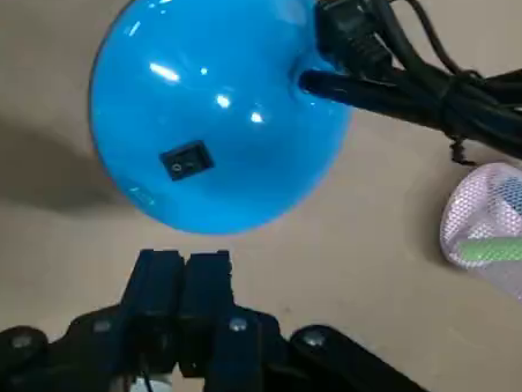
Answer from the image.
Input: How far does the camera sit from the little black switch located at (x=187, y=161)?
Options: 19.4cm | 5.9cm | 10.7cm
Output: 19.4cm
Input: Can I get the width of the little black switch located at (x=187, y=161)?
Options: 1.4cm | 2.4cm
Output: 1.4cm
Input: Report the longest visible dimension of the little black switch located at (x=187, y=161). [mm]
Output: 20mm.
